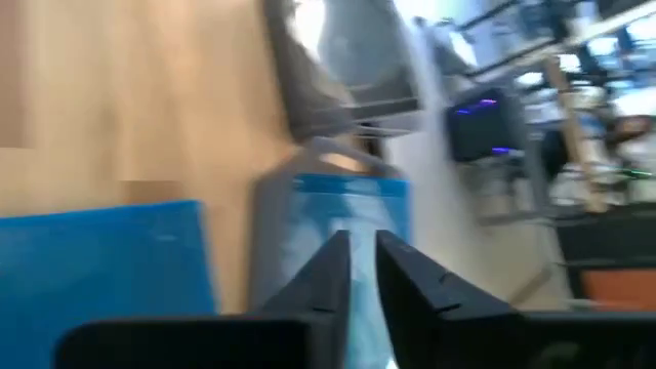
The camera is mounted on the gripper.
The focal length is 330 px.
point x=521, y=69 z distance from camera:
251 centimetres
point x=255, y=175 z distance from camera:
30 centimetres
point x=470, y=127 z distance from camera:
260 centimetres
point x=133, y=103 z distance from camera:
24 centimetres
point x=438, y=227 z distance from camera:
243 centimetres
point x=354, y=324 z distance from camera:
25 centimetres
